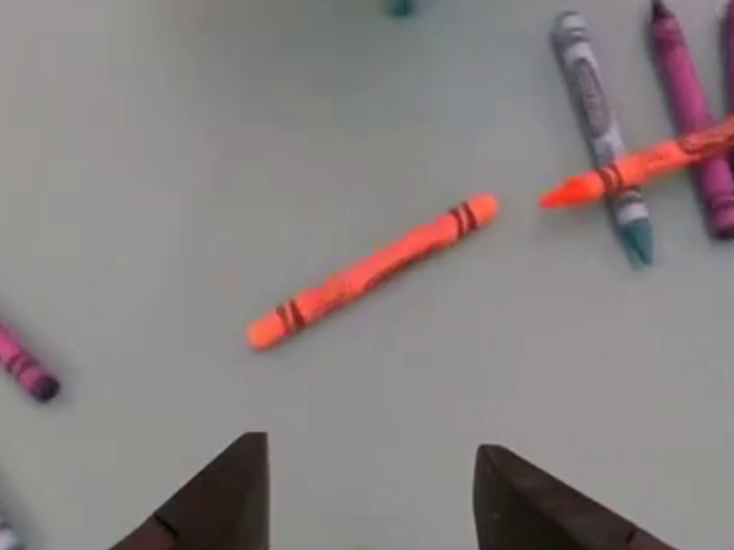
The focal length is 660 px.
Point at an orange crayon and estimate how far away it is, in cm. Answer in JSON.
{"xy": [373, 269], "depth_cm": 19.7}
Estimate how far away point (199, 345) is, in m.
0.198
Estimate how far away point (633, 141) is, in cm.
20.9
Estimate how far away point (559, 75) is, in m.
0.218
